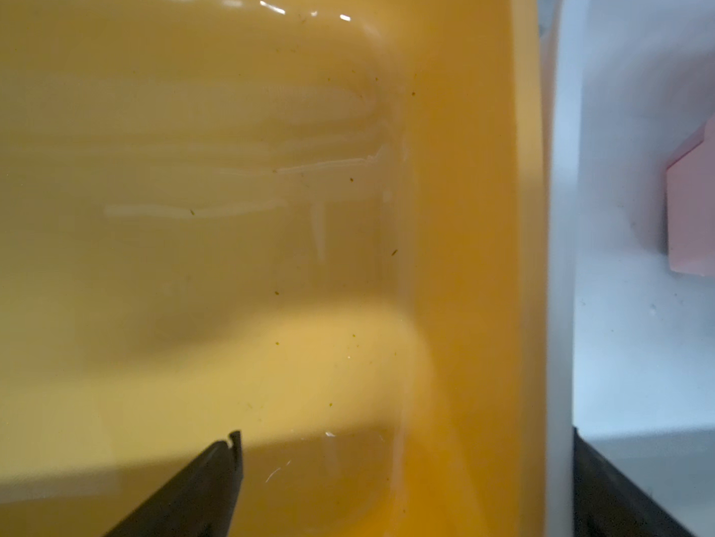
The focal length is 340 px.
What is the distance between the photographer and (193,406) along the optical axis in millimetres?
136

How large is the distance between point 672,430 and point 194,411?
0.227 meters

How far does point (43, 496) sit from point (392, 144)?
0.579 ft

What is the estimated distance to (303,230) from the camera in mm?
140

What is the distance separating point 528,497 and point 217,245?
0.126 meters

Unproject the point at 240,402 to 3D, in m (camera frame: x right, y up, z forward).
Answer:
(-0.045, -0.049, 0.138)

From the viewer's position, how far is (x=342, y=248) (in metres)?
0.142

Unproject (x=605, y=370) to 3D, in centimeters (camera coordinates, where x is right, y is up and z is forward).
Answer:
(12.1, -4.7, 15.4)

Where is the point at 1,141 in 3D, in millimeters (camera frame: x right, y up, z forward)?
(-118, 40, 126)

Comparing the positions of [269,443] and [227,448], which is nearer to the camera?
[227,448]

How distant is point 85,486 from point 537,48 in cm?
19.5

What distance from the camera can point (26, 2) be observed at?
0.126m

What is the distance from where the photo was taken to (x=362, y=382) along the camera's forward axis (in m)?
0.144

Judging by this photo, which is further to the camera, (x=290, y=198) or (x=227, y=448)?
(x=290, y=198)

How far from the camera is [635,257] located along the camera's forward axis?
0.155m

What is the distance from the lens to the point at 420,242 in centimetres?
14.1

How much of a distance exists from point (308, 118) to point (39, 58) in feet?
0.296

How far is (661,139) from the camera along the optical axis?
15.4 centimetres

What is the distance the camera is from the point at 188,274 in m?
0.135

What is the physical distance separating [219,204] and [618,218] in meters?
0.182
